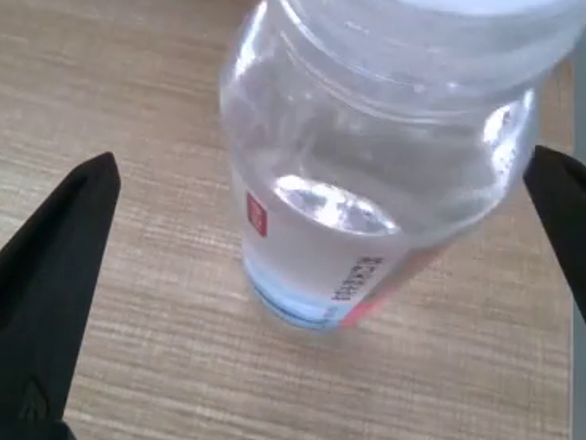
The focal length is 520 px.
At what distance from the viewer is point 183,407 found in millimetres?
218

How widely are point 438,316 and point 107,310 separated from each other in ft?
0.49

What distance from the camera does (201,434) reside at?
21.5 cm

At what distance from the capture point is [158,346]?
22.6 centimetres

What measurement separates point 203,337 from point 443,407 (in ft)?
0.35

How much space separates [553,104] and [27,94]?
0.929 ft

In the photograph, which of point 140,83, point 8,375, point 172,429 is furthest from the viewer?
point 140,83

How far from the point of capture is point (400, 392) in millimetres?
226

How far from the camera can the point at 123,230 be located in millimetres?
244

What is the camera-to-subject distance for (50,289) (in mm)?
85

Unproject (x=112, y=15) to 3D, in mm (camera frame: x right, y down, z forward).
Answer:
(-105, -119, 293)

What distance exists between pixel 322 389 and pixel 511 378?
3.26 inches

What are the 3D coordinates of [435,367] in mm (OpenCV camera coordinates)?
(62, 64, 230)

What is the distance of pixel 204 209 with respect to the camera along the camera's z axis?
251 millimetres

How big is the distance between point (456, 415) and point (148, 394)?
0.13 metres

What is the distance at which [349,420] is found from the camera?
0.724 feet

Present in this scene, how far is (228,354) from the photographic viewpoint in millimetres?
227

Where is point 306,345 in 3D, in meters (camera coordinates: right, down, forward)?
(0.006, 0.054, 0.230)

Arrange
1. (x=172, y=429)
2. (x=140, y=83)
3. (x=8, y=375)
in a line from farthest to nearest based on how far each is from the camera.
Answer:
1. (x=140, y=83)
2. (x=172, y=429)
3. (x=8, y=375)

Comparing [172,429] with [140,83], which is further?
[140,83]

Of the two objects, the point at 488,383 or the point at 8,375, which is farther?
the point at 488,383

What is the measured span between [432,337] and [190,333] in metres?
0.11

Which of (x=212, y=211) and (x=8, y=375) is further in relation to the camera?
(x=212, y=211)
